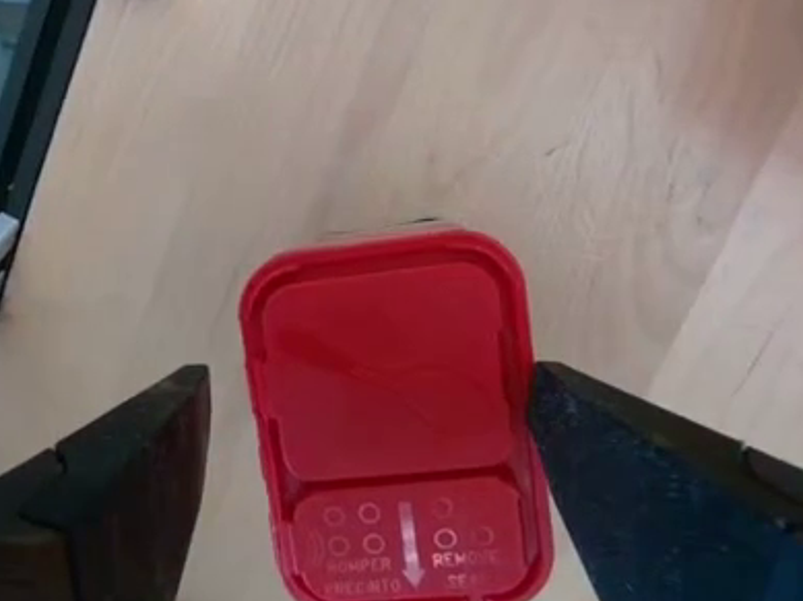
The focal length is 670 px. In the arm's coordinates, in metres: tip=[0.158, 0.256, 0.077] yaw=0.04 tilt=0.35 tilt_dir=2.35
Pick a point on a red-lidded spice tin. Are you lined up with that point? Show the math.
Red-lidded spice tin: at (395, 416)
Spot straight below the gripper: (368, 388)
Gap right in the image ≈ 0.005 m
Gap up in the image ≈ -0.003 m
Image right, in the arm's axes = (cos(yaw), sin(yaw)) = (cos(0.04), sin(0.04)) = (0.999, 0.040)
Image up, in the arm's axes = (-sin(yaw), cos(yaw)) = (-0.040, 0.999)
Move = gap right × image right + gap up × image up = 0.005 × (0.999, 0.040) + (-0.003) × (-0.040, 0.999) = (0.005, -0.003) m
Goal = tip + move = (0.158, 0.256) + (0.005, -0.003) = (0.163, 0.253) m
Distance to move = √(0.005² + (-0.003)²) = 0.006 m
Lined up (within 0.02 m)? 0.006 < 0.02, so yes
